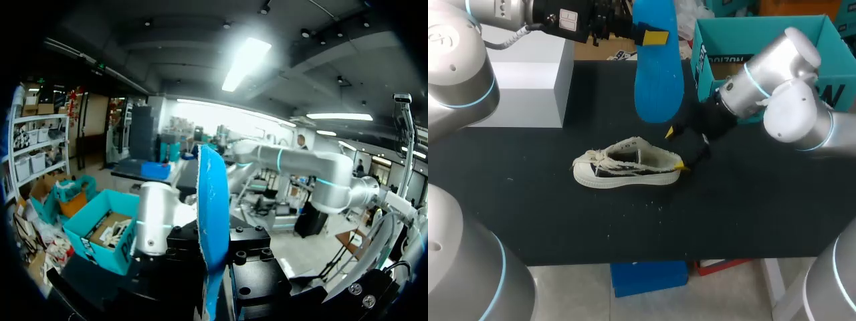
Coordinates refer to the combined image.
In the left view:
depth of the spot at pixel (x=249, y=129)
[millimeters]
About 5043 mm from the camera.
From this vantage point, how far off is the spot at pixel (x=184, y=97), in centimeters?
Its depth is about 466.8 cm.
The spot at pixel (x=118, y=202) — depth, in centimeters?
Estimated at 63.2 cm.
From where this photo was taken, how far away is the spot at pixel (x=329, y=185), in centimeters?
The camera is 31.1 cm from the spot at pixel (x=329, y=185).
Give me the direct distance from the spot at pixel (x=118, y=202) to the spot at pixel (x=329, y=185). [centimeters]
They're about 94.6 cm apart.
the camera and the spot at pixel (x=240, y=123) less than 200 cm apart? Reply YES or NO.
NO
